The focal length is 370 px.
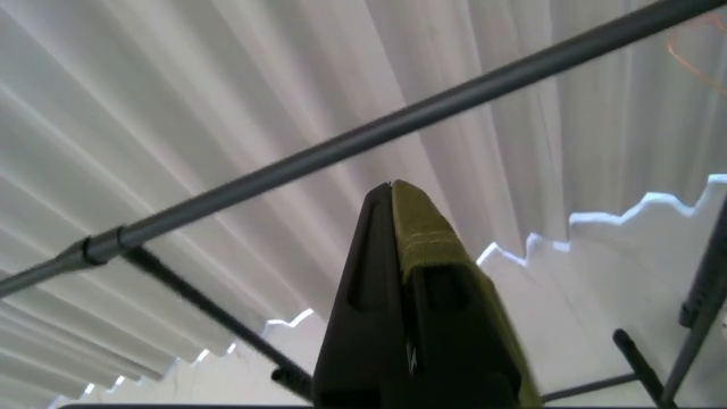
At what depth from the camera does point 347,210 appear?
1263mm

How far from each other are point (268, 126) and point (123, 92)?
36.5 centimetres

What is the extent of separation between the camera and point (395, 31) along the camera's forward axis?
87.0 centimetres

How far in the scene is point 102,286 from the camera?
4.545ft

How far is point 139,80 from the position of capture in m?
0.911

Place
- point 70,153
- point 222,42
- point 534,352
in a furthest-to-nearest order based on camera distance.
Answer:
point 534,352
point 70,153
point 222,42

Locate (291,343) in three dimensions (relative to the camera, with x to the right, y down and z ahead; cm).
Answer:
(-31.3, 59.7, 160.0)

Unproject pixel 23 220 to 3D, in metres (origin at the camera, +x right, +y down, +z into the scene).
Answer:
(-1.062, 0.044, 1.137)

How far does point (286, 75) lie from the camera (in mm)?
914

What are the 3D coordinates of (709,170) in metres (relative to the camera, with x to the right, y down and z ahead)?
(1.166, -0.121, 1.240)

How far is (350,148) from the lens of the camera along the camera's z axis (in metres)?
0.309

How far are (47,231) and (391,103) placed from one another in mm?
1171

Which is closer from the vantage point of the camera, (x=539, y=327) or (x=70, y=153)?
(x=70, y=153)

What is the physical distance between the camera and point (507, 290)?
137.6 cm

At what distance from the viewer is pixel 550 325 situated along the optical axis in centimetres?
123.9

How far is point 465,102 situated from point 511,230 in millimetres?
1142

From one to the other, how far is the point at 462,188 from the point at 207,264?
0.980 m

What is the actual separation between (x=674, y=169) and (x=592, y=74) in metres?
0.554

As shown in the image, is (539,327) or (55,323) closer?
(539,327)

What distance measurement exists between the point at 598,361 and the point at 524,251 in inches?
16.74

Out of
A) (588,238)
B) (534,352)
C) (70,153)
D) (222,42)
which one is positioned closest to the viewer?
(222,42)

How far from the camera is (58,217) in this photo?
1.159 meters

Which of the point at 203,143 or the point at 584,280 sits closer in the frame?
the point at 203,143
